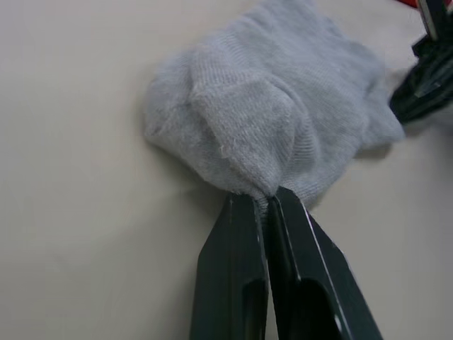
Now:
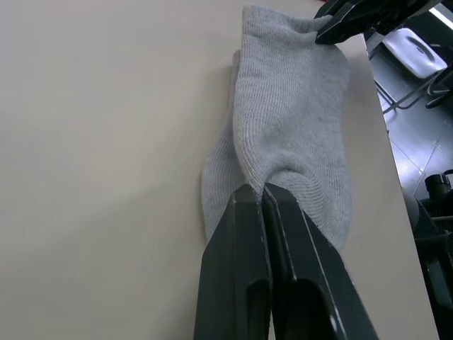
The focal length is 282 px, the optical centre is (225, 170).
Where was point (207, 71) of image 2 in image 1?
hidden
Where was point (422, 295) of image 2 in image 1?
out of view
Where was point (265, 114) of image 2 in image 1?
moved
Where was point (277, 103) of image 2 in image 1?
moved
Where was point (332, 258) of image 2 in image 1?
on the gripper
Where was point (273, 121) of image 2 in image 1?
moved
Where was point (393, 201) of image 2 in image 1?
out of view
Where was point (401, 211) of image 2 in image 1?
out of view
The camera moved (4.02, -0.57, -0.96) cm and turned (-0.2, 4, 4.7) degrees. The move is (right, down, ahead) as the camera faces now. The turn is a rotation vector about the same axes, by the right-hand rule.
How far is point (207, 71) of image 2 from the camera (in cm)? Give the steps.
Same point in image 1: hidden, so can't triangulate
Depth: about 18.0 cm
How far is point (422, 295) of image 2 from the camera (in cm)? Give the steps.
Same point in image 1: out of view, so can't triangulate
Depth: about 15.8 cm
